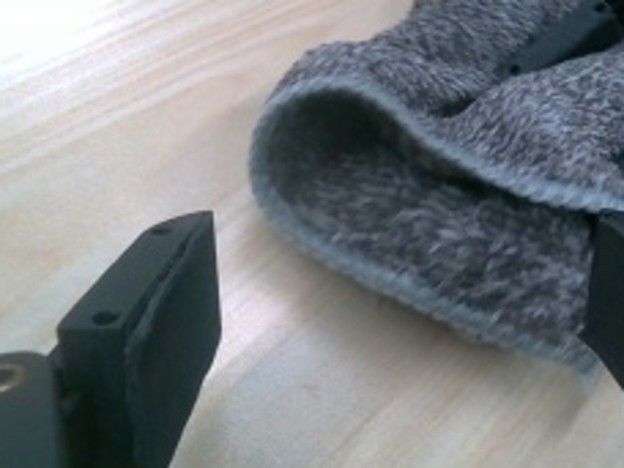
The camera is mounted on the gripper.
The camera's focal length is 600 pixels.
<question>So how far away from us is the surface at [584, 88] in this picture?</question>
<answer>12.7 centimetres</answer>
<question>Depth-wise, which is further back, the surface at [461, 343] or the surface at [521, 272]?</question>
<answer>The surface at [461, 343]</answer>
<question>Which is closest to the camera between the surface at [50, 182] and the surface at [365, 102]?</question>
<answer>The surface at [365, 102]</answer>
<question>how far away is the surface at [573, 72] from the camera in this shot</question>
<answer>13.3 centimetres</answer>
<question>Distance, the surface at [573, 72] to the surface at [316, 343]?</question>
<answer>8.7 centimetres</answer>
